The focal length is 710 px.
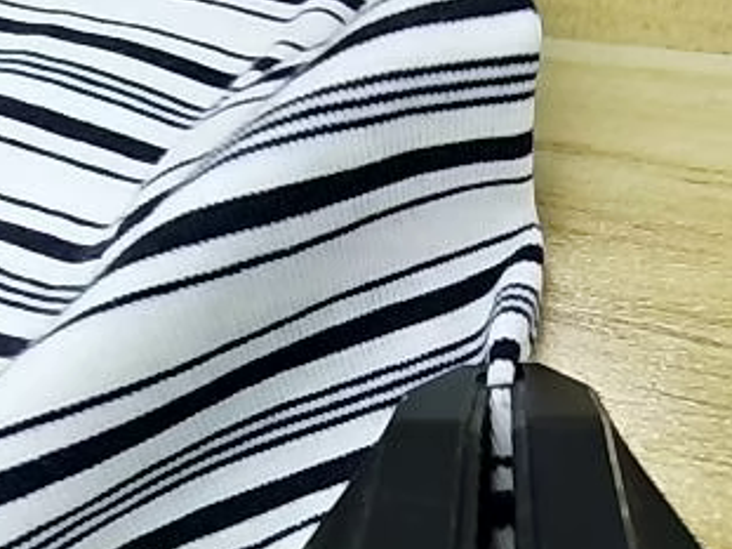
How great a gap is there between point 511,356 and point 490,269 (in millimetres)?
15

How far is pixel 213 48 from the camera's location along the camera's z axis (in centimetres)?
14.5

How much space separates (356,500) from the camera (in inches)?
2.79

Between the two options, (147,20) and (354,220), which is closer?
(354,220)

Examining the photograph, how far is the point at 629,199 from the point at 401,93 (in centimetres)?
4.0

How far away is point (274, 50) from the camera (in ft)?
0.448

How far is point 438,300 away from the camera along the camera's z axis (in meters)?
0.109

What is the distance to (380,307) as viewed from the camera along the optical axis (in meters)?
0.109

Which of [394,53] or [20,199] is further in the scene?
[20,199]

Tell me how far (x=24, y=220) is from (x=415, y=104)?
76mm

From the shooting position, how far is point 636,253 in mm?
108

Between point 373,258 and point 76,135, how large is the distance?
68 mm

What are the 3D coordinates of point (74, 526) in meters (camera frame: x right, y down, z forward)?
(-0.037, 0.033, 0.100)

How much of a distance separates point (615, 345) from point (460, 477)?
4.4 cm

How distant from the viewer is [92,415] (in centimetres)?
10.1

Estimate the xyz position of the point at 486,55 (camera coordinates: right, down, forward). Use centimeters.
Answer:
(1.8, -3.2, 10.7)

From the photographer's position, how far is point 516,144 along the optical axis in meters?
0.112

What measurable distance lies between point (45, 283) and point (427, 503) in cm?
9.2

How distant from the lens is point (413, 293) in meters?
0.109

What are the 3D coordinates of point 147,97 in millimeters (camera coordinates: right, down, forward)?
(-38, -31, 144)

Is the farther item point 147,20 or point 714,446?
point 147,20
